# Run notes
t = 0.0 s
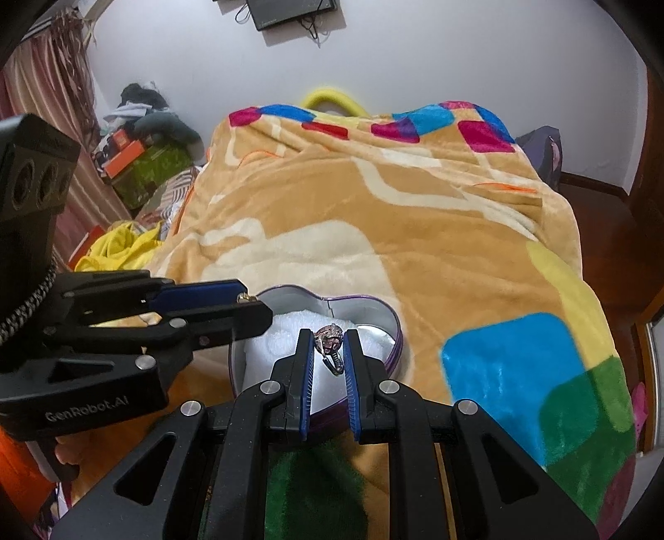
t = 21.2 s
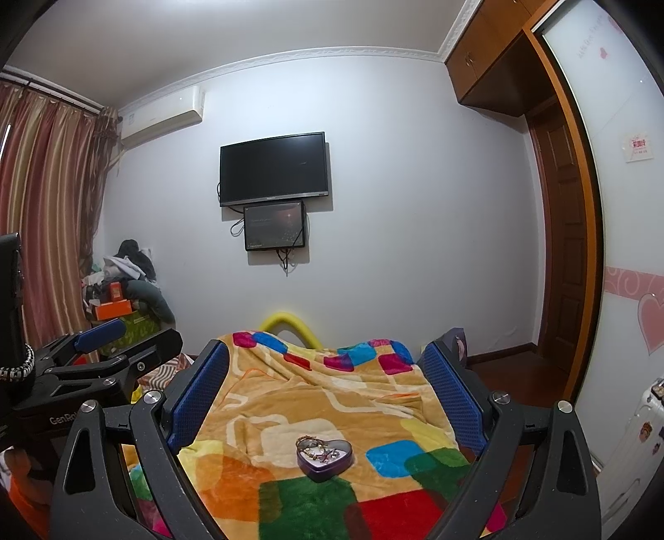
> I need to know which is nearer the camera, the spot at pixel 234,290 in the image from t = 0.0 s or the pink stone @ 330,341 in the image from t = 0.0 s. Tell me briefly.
The pink stone @ 330,341 in the image from t = 0.0 s, it seems.
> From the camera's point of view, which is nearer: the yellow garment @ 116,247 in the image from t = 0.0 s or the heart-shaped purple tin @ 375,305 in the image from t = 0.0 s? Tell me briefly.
It looks like the heart-shaped purple tin is nearer.
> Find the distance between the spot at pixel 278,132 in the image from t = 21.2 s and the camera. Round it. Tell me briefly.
Around 156 cm.
